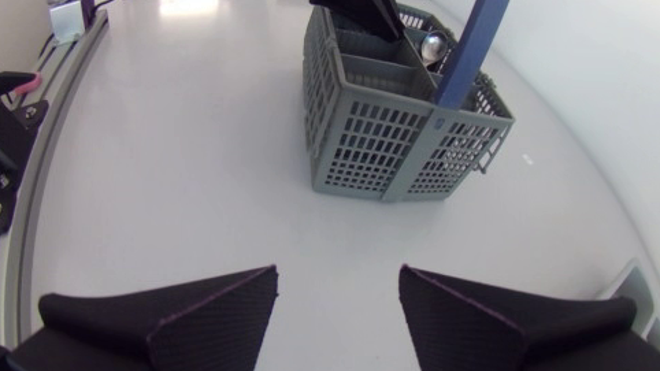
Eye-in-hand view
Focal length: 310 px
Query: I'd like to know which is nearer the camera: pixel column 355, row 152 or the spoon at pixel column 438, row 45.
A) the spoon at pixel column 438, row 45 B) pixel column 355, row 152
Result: B)
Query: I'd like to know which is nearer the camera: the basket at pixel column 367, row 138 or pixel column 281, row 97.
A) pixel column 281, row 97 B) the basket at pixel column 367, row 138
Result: B)
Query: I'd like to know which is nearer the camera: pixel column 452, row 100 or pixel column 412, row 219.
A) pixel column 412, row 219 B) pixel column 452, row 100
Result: B)
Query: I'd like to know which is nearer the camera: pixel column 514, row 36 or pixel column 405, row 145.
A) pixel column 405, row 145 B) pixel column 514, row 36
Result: A)
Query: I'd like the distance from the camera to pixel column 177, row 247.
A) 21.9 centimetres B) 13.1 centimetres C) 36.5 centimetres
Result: A)
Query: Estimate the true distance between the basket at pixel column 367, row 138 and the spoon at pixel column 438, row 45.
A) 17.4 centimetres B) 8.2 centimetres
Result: A)
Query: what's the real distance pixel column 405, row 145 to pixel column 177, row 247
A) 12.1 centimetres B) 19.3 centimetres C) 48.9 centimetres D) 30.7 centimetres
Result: B)
